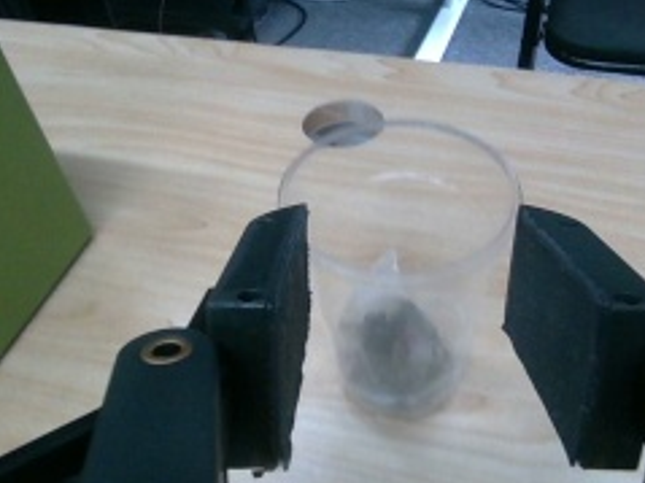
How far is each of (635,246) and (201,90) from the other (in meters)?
0.286

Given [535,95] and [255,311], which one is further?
[535,95]

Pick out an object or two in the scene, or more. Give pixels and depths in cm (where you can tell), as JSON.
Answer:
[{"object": "small dark teabag", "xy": [395, 344], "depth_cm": 17.0}, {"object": "clear plastic cup", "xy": [400, 263]}]

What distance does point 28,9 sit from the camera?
148.7 cm

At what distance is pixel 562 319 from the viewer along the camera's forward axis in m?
0.083

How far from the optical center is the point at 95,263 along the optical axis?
0.962ft

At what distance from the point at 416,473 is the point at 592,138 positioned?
0.221 meters

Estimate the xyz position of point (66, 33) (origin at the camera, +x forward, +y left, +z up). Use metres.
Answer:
(0.483, 0.208, 0.170)

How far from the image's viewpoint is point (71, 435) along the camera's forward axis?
6.8 cm

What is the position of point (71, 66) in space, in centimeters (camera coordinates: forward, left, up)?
(44.2, 18.6, 13.1)

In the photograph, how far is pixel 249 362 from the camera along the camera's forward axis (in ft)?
0.249

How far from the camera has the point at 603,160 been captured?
1.026ft

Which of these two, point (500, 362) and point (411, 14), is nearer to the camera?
point (500, 362)

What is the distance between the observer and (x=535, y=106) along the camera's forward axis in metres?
0.353

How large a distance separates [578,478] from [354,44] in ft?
5.323

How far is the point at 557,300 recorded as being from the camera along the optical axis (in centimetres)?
8.5

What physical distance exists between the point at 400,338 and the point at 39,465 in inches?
4.57

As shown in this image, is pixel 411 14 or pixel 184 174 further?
pixel 411 14
